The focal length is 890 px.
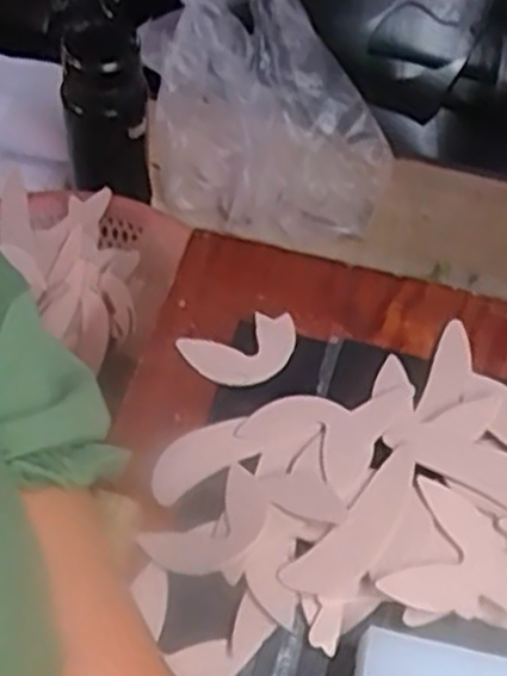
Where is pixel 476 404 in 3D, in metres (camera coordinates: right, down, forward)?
(0.125, 0.038, 0.499)

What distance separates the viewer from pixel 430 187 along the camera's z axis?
96.5cm

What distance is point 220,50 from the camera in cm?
90.9

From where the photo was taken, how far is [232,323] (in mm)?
542

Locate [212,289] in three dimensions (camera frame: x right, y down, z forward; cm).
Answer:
(-2.5, -3.0, 55.5)

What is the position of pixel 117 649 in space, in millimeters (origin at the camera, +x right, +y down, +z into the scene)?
(-58, 133, 375)

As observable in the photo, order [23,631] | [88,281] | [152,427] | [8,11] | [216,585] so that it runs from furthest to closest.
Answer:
[8,11]
[88,281]
[152,427]
[216,585]
[23,631]

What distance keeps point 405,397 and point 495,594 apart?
0.395 feet

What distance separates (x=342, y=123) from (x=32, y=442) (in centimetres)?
65.5

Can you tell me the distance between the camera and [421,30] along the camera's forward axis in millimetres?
1329

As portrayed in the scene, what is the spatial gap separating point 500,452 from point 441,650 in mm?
122

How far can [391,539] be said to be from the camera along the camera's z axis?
0.447 meters

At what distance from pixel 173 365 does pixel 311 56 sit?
1.652ft

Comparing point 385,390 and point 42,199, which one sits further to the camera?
point 42,199

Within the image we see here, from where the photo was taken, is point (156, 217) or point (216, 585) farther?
point (156, 217)

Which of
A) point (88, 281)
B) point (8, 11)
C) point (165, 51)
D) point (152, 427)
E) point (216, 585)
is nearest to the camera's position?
point (216, 585)

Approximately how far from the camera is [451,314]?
557 mm

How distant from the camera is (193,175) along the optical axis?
0.916m

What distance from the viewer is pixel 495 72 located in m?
1.285

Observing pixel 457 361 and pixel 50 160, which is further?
pixel 50 160

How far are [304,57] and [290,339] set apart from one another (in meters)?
0.483

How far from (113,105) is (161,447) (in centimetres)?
36.9

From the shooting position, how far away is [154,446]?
49.4 centimetres
